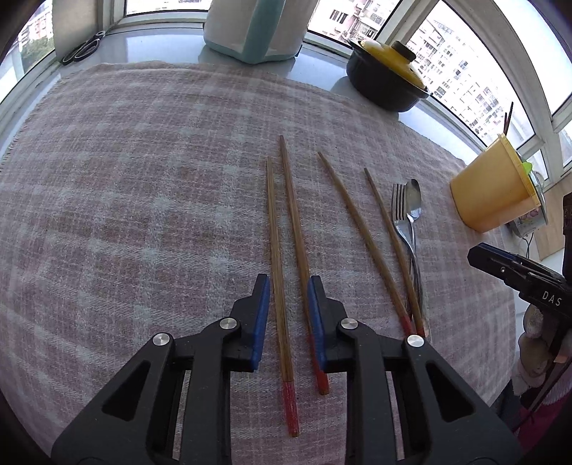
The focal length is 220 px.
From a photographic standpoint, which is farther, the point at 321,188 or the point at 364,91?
the point at 364,91

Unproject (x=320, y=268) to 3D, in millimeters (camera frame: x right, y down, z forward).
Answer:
(25, 32, 162)

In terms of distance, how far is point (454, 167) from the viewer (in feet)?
1.14

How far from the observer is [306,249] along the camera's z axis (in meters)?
0.17

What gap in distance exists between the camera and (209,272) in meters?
0.14

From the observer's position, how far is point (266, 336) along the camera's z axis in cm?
12.9

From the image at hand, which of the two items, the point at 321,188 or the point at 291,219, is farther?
the point at 321,188

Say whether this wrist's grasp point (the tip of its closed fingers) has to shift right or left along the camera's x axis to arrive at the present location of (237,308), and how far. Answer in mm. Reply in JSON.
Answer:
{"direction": "left", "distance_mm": 20}

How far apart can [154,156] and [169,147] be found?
0.052 ft

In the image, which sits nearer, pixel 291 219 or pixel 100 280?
pixel 100 280

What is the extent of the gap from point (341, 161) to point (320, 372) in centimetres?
19.4

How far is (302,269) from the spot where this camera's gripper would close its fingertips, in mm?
27

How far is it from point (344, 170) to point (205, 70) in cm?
22.0

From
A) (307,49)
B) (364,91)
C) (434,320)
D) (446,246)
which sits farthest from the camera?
(307,49)

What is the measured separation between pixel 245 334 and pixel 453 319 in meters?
0.25

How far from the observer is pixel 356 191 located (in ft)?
0.68

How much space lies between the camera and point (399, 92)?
0.28m

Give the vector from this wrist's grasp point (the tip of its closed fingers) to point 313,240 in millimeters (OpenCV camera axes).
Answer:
(21, -24, 39)

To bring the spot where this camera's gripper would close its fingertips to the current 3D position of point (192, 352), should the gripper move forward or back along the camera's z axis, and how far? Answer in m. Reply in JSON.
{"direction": "back", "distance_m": 0.069}

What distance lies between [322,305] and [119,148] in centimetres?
19.9

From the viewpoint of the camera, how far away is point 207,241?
0.468 ft

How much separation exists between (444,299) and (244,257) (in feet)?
0.73

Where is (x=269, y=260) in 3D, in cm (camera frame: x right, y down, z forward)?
(-1.2, 2.4, 15.2)

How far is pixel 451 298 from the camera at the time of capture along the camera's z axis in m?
0.20

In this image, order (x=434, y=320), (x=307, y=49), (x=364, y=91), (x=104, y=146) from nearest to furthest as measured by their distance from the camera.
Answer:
(x=104, y=146) < (x=434, y=320) < (x=364, y=91) < (x=307, y=49)

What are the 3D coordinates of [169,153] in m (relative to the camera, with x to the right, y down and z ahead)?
(-0.098, -0.060, 0.158)

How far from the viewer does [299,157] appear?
0.657 ft
